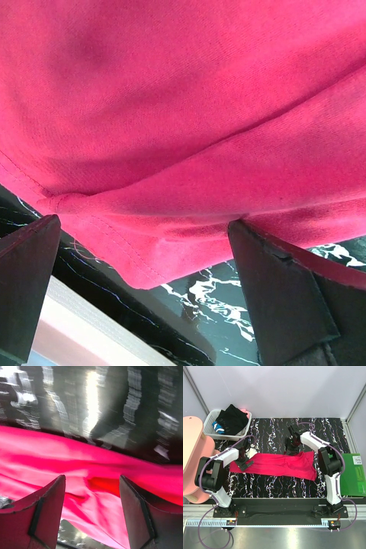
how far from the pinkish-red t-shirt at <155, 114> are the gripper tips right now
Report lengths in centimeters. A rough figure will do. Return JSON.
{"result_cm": 6}
